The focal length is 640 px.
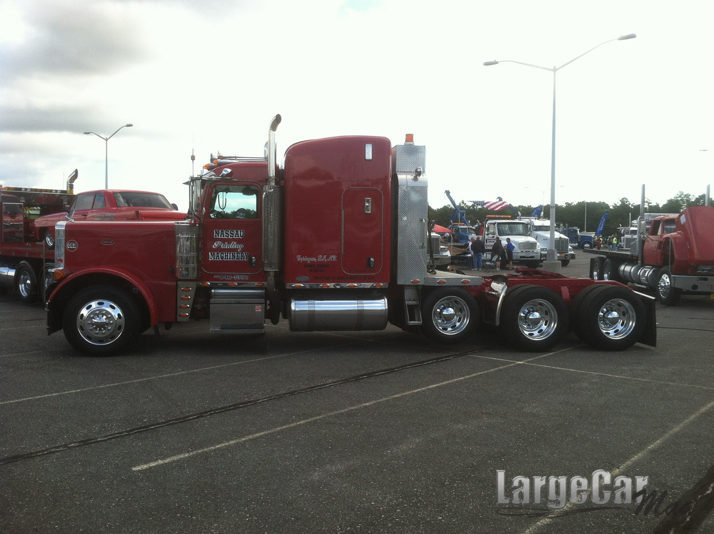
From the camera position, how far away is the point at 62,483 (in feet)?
14.6

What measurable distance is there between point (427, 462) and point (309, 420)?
4.86 ft

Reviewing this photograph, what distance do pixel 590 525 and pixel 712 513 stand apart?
2.80ft

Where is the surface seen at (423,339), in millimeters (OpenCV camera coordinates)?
(1124, 1219, 10789)

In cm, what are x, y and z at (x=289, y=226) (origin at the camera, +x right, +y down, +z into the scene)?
(-97, -58, 927)

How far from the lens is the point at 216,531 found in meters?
3.74

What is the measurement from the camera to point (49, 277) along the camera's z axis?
12906mm

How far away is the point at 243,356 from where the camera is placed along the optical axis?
920cm

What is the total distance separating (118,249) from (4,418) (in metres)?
3.68

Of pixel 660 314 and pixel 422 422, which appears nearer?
pixel 422 422

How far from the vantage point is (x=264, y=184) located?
943 centimetres

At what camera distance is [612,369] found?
8.27 metres

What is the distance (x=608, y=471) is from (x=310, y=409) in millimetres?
2869

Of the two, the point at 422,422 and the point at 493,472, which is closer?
the point at 493,472

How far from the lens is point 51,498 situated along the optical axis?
4.20 m

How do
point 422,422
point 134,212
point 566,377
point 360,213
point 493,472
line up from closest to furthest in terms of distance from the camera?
point 493,472
point 422,422
point 566,377
point 360,213
point 134,212

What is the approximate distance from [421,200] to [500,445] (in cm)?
497

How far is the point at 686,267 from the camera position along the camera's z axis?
49.5 ft

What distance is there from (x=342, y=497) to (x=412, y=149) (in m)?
6.42

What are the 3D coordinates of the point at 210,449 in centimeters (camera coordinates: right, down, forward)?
(-119, 148, 519)

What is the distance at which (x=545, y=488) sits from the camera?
4398 millimetres

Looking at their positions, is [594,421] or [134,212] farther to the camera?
[134,212]

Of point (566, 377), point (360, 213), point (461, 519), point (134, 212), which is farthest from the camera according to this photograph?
point (134, 212)
